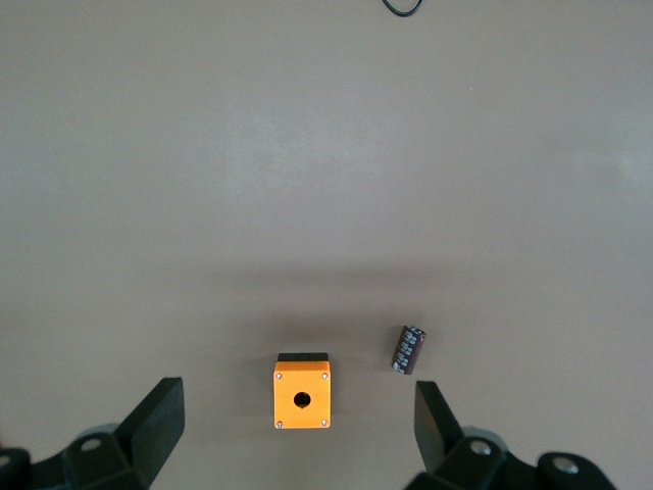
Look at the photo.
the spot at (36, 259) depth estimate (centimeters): 53.2
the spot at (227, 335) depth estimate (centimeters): 55.5
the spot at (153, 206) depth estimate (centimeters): 53.0
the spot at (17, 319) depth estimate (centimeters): 54.0
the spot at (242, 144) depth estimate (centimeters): 52.6
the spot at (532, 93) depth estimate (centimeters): 53.3
